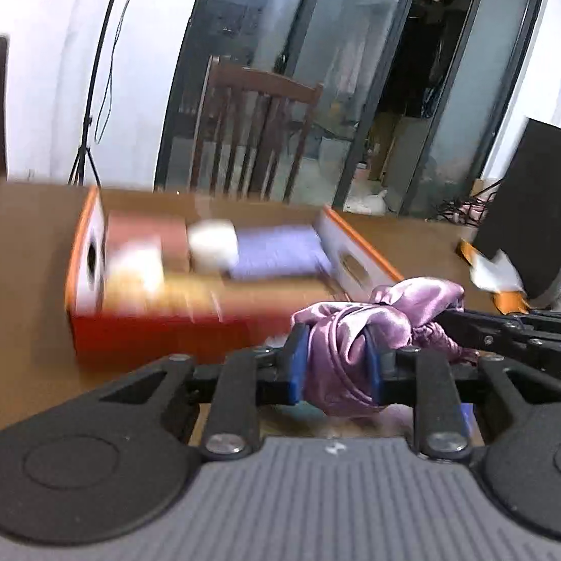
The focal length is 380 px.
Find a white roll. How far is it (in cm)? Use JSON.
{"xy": [212, 243], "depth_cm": 42.0}
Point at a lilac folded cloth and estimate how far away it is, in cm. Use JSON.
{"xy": [278, 251], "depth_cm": 46.6}
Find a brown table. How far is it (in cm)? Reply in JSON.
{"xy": [9, 266], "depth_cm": 29.8}
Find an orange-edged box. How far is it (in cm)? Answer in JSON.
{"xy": [96, 256], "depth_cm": 32.8}
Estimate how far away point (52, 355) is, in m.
0.239
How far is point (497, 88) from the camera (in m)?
2.529
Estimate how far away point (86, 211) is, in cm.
32.3
